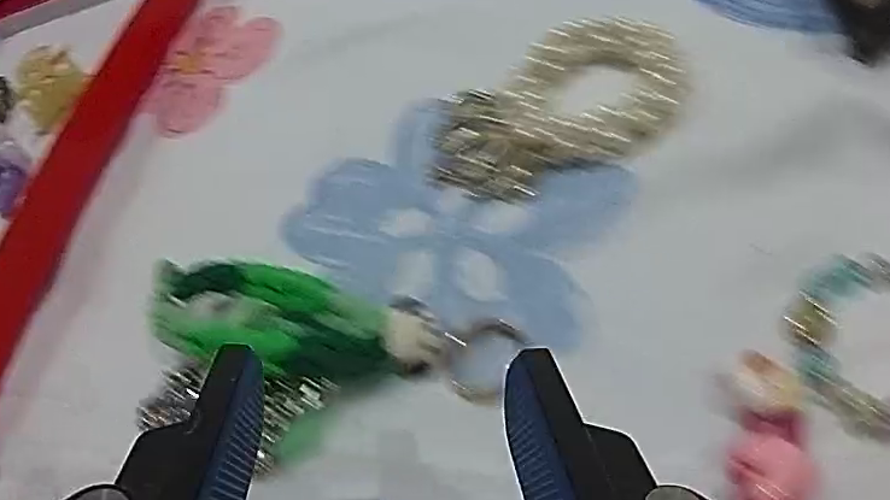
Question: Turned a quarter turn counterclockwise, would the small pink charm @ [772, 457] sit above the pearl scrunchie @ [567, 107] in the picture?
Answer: yes

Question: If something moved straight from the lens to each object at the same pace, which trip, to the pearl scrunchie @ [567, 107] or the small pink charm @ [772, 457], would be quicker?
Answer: the small pink charm

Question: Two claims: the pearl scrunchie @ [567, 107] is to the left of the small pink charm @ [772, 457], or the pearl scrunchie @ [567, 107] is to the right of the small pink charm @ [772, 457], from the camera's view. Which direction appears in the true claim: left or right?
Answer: left

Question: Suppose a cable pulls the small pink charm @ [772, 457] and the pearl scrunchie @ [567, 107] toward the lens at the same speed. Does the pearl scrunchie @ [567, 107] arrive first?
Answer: no

